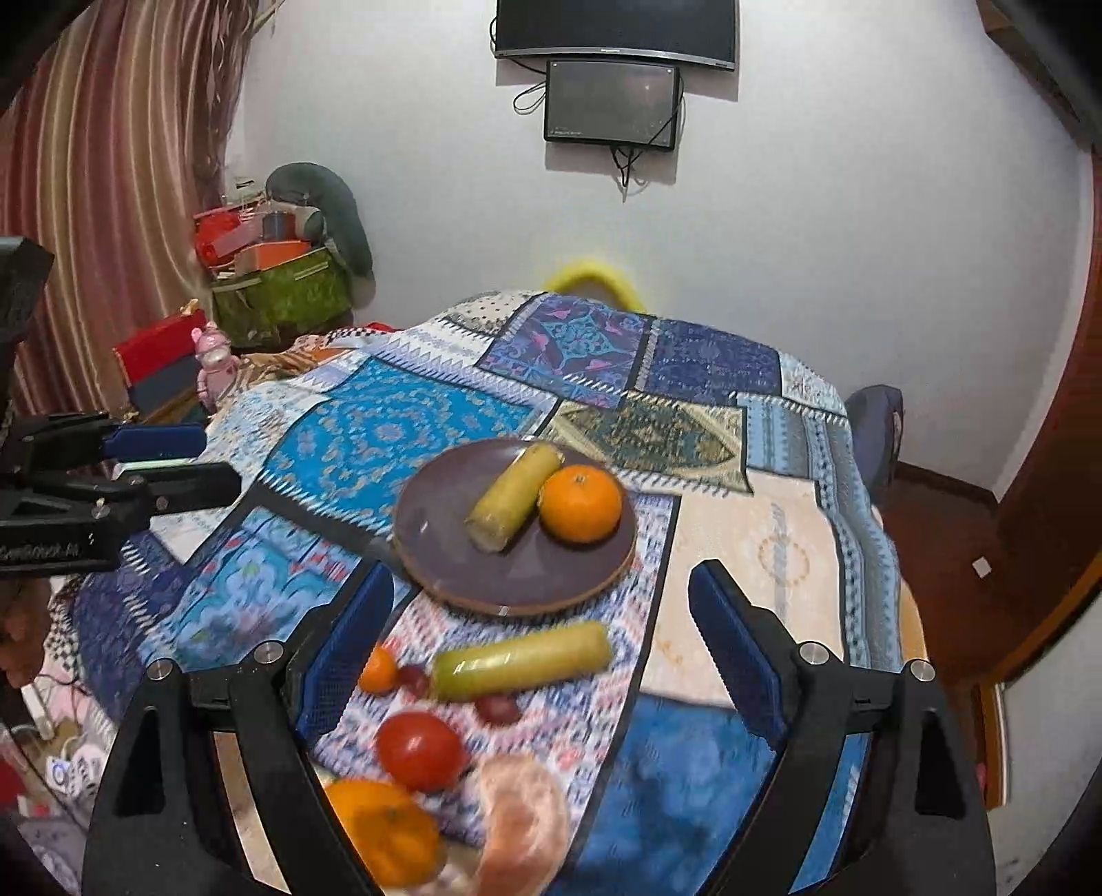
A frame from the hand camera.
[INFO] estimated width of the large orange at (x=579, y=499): 0.063 m.
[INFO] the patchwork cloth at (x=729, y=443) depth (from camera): 0.483 m.
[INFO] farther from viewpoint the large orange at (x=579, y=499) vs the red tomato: The large orange.
